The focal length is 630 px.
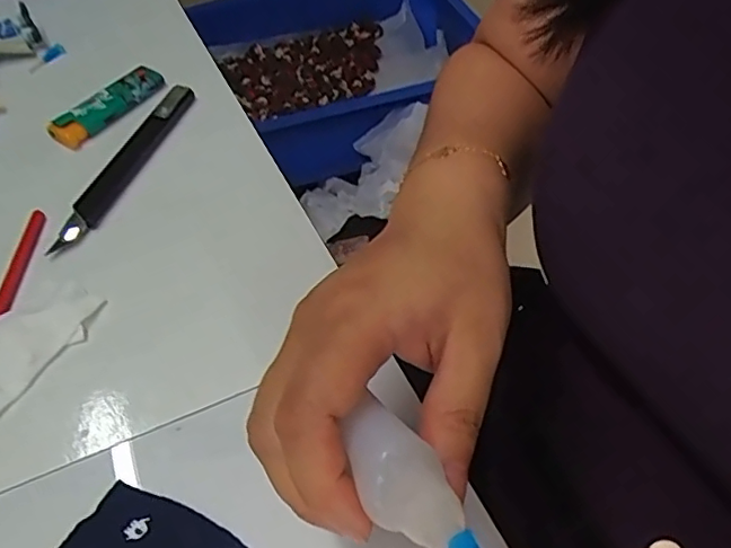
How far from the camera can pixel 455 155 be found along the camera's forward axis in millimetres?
262

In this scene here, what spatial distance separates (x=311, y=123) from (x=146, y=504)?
695 mm

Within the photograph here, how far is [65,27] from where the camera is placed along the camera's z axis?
1.576 ft

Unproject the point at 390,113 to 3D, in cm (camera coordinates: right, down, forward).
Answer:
(3.6, -22.9, 89.9)

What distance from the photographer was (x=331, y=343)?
0.176m

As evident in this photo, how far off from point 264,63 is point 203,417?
3.168 feet

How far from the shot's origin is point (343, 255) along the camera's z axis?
0.977 metres

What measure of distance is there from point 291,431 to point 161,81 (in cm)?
33.1

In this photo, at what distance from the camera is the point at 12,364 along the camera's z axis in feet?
0.930

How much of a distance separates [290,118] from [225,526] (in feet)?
2.273

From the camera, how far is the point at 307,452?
0.164 metres

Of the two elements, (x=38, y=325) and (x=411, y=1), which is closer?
(x=38, y=325)

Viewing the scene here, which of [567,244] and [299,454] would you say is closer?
[299,454]

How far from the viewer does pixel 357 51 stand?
3.720 ft

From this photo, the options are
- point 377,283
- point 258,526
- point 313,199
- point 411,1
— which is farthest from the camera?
point 411,1

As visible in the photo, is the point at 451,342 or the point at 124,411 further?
the point at 124,411

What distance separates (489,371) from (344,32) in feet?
3.579

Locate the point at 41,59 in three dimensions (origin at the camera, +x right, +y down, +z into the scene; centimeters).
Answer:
(-22.3, -14.8, 43.4)

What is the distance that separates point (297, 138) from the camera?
0.871 m

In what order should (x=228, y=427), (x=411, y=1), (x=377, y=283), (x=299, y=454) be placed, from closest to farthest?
1. (x=299, y=454)
2. (x=377, y=283)
3. (x=228, y=427)
4. (x=411, y=1)

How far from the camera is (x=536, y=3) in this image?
233 mm

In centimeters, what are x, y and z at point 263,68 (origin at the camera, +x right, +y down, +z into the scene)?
(-18.3, -36.8, 112.8)

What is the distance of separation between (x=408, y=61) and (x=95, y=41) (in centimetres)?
71.7
